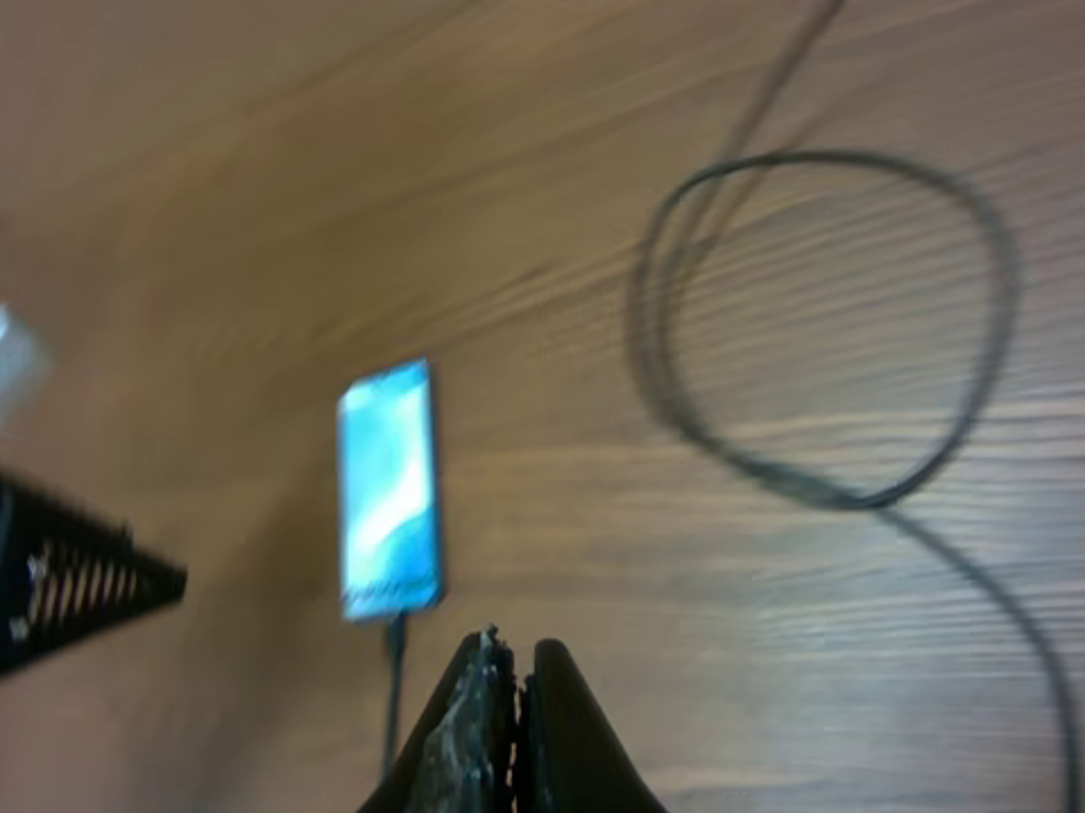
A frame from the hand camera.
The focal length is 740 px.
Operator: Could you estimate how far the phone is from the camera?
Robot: roughly 456 millimetres
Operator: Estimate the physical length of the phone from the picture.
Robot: roughly 159 millimetres
